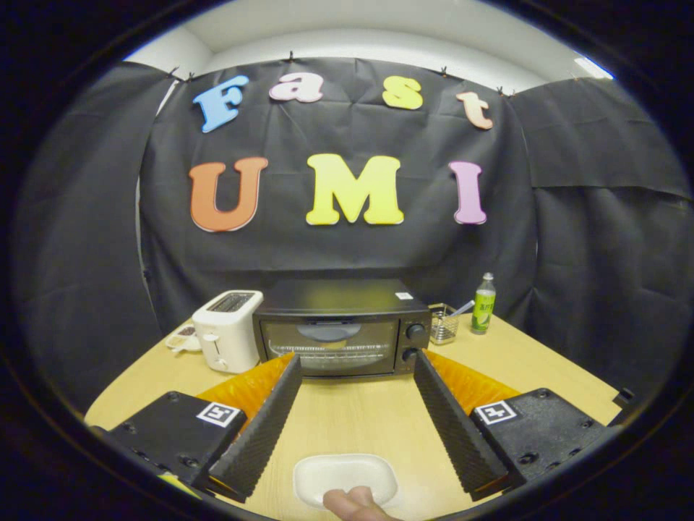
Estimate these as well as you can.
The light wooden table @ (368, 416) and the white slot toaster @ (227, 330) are 30.7 centimeters apart.
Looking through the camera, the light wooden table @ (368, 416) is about 30.8 centimeters away.
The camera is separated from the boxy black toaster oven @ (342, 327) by 37.6 centimeters.
